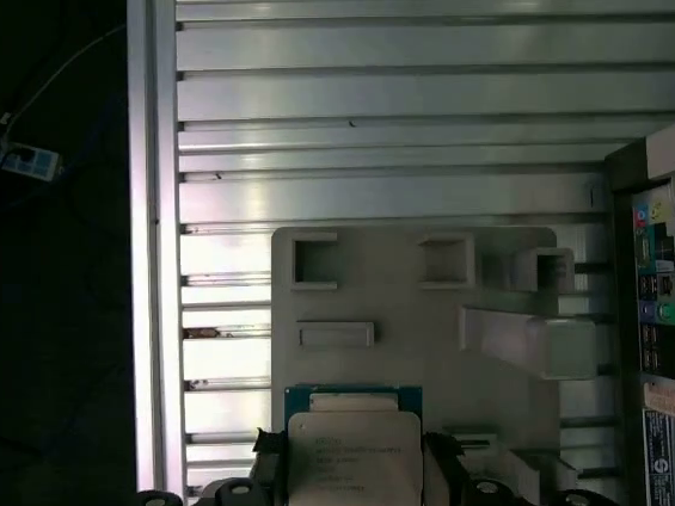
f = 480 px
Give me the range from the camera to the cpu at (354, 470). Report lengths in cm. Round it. Looking through the camera, the cpu at (354, 470) is about 15 centimeters away.
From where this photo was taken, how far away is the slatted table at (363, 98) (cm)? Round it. Seen from the camera, the slatted table at (363, 98) lies at a depth of 37 centimeters.
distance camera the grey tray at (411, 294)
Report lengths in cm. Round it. The camera sees the grey tray at (411, 294) at a depth of 36 centimeters.
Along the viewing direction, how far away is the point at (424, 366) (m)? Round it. The range from the camera to the point at (424, 366) is 0.35 meters.
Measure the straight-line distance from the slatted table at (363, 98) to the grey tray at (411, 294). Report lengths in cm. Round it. The vector from the slatted table at (363, 98) to the grey tray at (411, 294) has a length of 16 centimeters.
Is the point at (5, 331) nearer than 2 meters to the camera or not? yes
